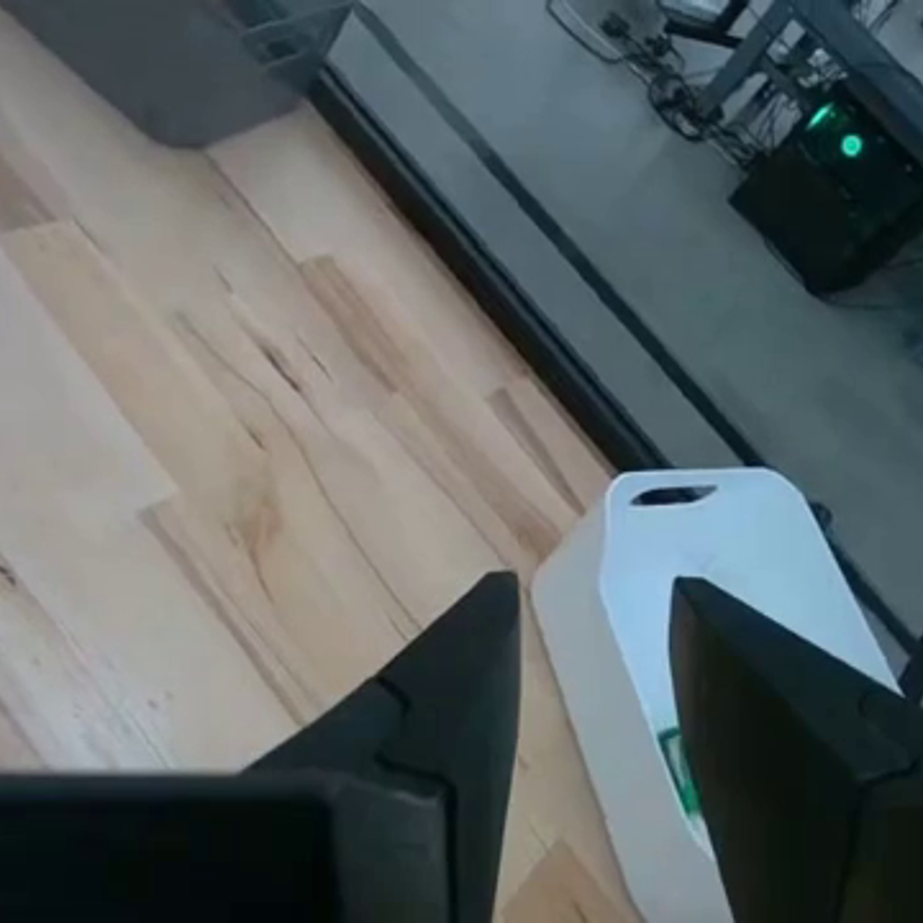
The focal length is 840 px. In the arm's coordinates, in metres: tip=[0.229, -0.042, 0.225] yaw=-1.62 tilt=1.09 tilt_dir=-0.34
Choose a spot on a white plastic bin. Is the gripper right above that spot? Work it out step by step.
White plastic bin: pixel (719, 526)
Spot straight below the gripper: (199, 904)
Offset right in the image ≈ 0.219 m
Offset up in the image ≈ 0.195 m
Image right, in the arm's axes = (cos(yaw), sin(yaw)) = (cos(-1.62), sin(-1.62)) = (-0.049, -0.999)
Image up, in the arm's axes = (-sin(yaw), cos(yaw)) = (0.999, -0.049)
Move = offset right × image right + offset up × image up = 0.219 × (-0.049, -0.999) + 0.195 × (0.999, -0.049) = (0.184, -0.228) m
New position = tip + move = (0.229, -0.042) + (0.184, -0.228) = (0.413, -0.270) m
Distance to move = √(0.184² + (-0.228)²) = 0.293 m
Lined up (within 0.02 m)? 0.293 ≥ 0.02, so no
